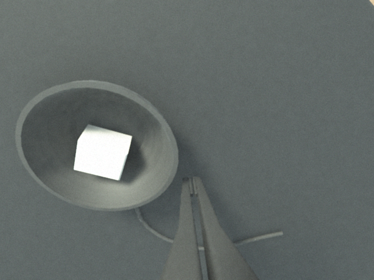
(1) How far from the camera would you say point column 7, row 204 is?
[A] 7.4 inches [B] 10.9 inches [C] 16.1 inches
Solution: A
(2) What's the distance to the bowl near column 61, row 129 from the camera position?
[A] 5.5 inches [B] 2.6 inches
Solution: A
(3) Tell me the distance from the camera to the block near column 101, row 152.
[A] 2.6 inches [B] 5.2 inches
Solution: B
(4) From the bowl near column 61, row 129, how far is the block near column 101, row 152?
[A] 1.5 inches [B] 0.7 inches [C] 6.7 inches [D] 3.1 inches
Solution: A
(5) Can you tell how far point column 280, row 60 is from the camera?
[A] 5.5 inches [B] 12.1 inches
Solution: A
(6) Is point column 20, row 94 nearer the camera than point column 312, row 195, or is it the reverse?
[A] point column 312, row 195 [B] point column 20, row 94
Solution: B
(7) Work out how far point column 280, row 198 is from the camera's viewpoint.
[A] 4.0 inches [B] 36.3 inches [C] 17.4 inches [D] 8.4 inches
Solution: D
(8) Which one is less deep in the scene, point column 124, row 127 or point column 285, row 230?
[A] point column 124, row 127 [B] point column 285, row 230
Solution: A
